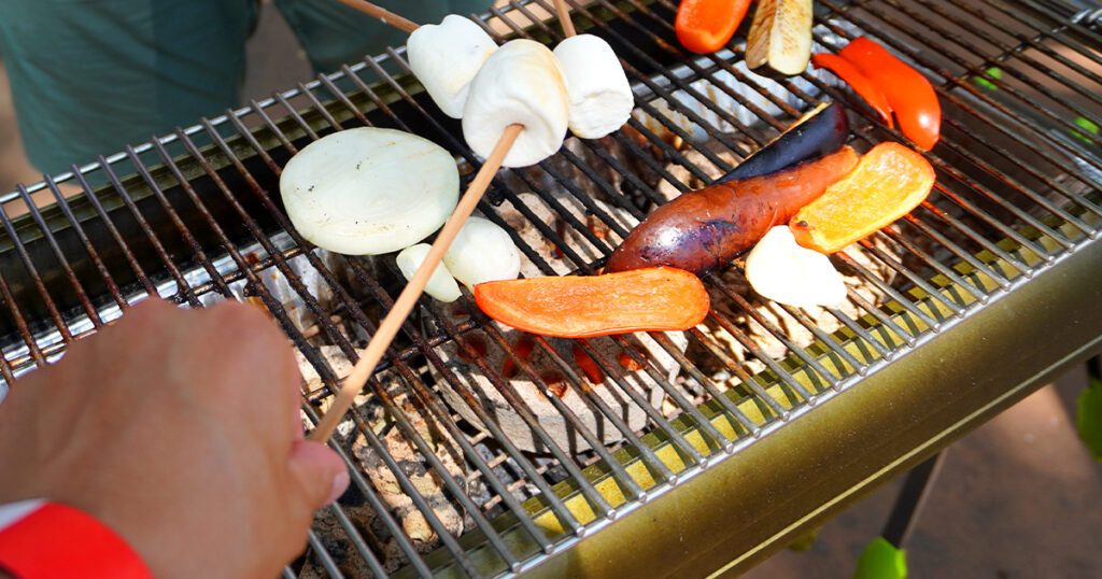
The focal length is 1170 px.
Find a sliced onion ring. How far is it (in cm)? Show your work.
Position in the image: (369, 191)
Edge pixels: (281, 195), (457, 184)
Size in pixels = sqrt((457 - 281)**2 + (195 - 184)**2) = 176 px
Real size ~ 7.0 cm
Depth = focal length * real size / size in pixels = 1170 * 7.0 / 176 = 46.5 cm
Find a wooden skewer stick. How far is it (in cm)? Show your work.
Position in the image: (415, 287)
Edge pixels: (316, 440), (518, 126)
Size in pixels = sqrt((518 - 316)**2 + (440 - 126)**2) = 373 px
Real size ~ 12.0 cm
Depth = focal length * real size / size in pixels = 1170 * 12.0 / 373 = 37.6 cm
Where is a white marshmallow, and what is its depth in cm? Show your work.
Position in the image: (518, 101)
Edge pixels: (507, 166), (530, 40)
Size in pixels = sqrt((530 - 507)**2 + (166 - 40)**2) = 128 px
Real size ~ 4.8 cm
Depth = focal length * real size / size in pixels = 1170 * 4.8 / 128 = 43.9 cm
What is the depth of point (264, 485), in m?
0.293
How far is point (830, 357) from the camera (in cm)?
43.1
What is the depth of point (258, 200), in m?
0.506
